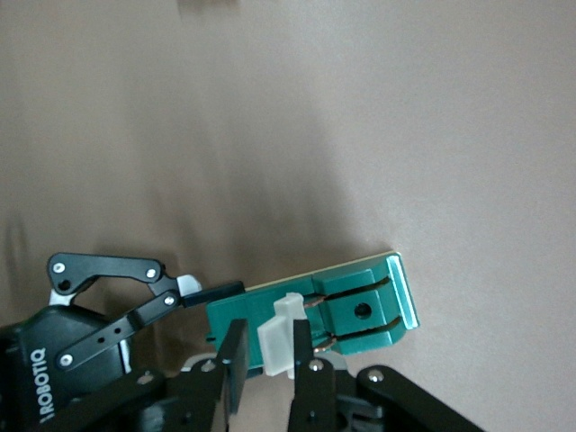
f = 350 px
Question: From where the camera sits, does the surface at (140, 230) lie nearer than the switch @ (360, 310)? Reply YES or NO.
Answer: NO

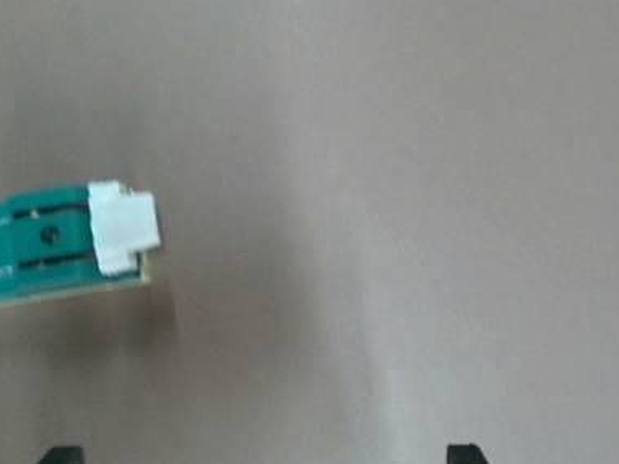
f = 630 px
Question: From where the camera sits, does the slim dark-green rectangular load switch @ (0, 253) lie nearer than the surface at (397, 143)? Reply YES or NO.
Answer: YES

